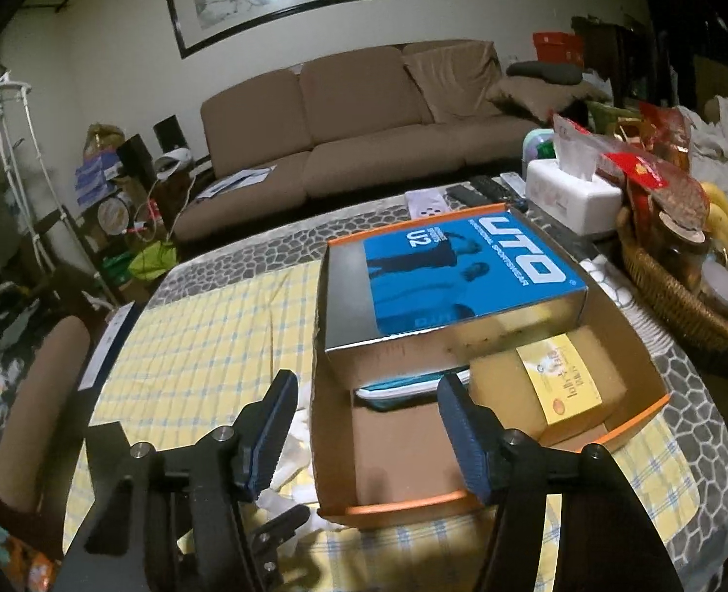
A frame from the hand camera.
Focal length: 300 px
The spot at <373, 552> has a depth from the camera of 17.0 cm.
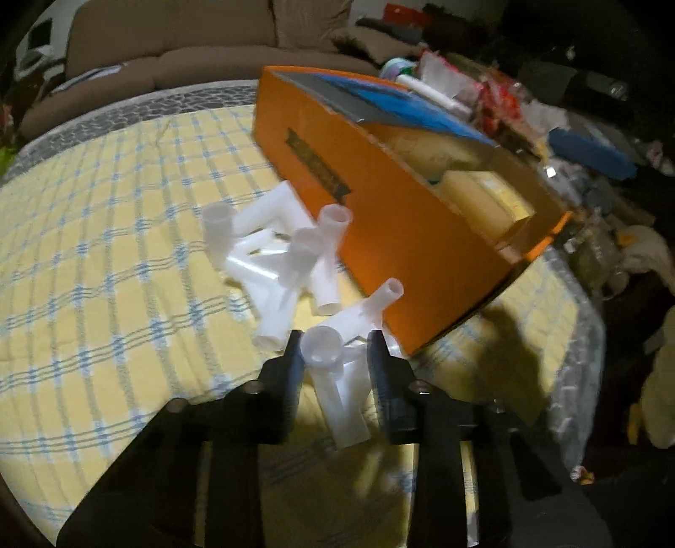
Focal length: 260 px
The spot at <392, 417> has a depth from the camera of 6.9 cm.
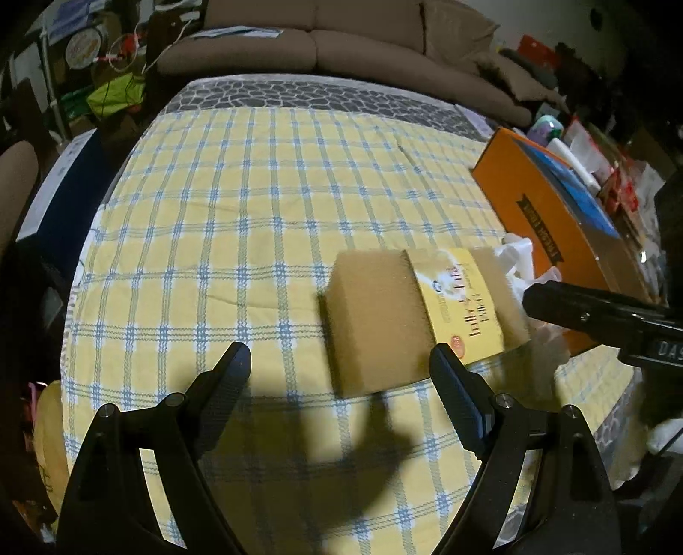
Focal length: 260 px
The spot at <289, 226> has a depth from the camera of 21.4 cm.
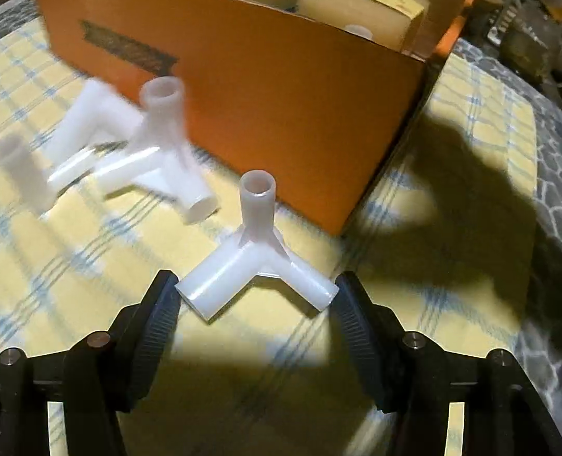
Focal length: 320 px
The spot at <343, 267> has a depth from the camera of 14.4 cm.
